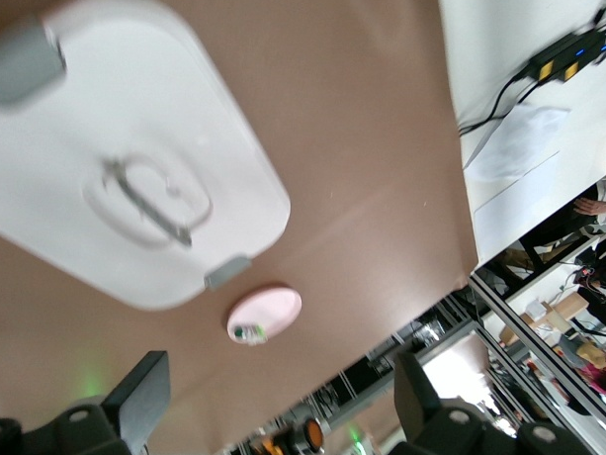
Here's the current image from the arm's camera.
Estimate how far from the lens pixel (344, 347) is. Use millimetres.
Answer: about 1254 millimetres
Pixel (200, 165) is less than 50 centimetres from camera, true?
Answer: yes
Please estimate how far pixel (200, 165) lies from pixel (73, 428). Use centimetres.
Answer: about 30.8 centimetres
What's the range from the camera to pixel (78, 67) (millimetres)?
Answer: about 280 millimetres
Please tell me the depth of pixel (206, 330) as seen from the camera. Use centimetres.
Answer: about 84.4 centimetres
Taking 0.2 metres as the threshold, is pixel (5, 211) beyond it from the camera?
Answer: yes
